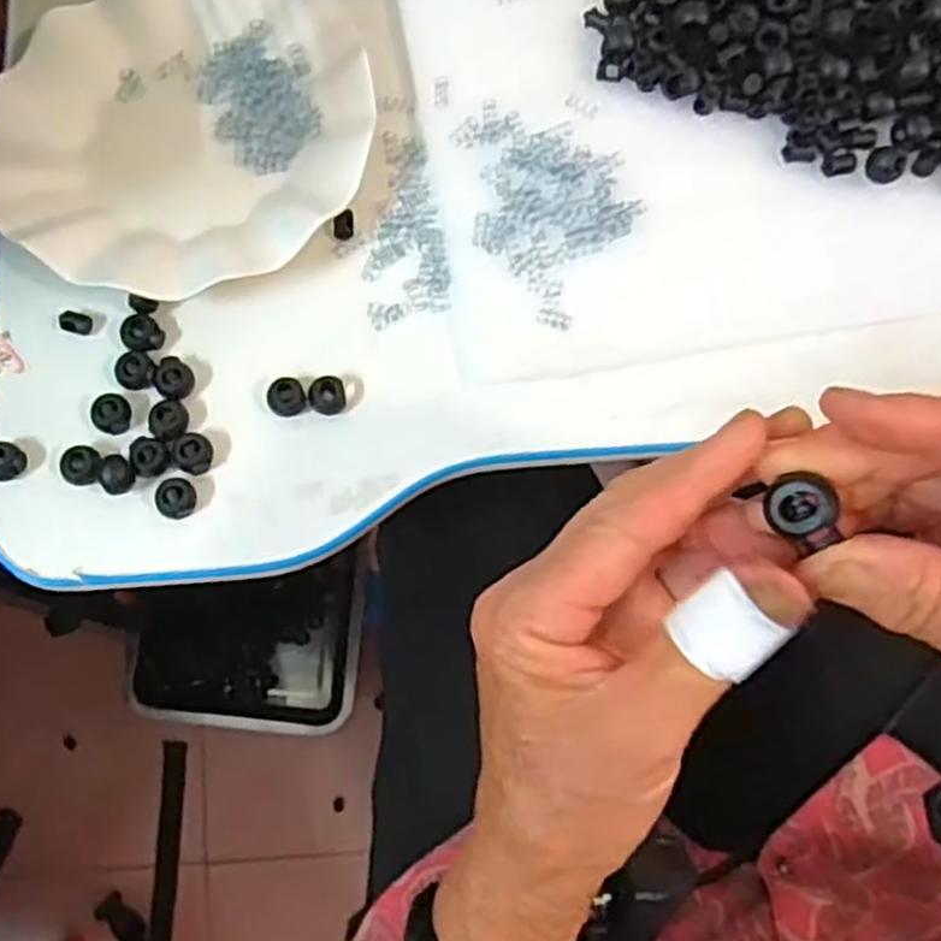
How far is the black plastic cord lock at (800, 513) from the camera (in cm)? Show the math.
Opposite edges: (802, 472), (803, 554)
Actual span ≈ 2.2 cm
Span in pixels = √((803 - 802)² + (554 - 472)²) = 82 px
Focal length ≈ 890 px
Distance = focal length × actual span / span in pixels = 890 × 2.2 / 82 = 23.9 cm
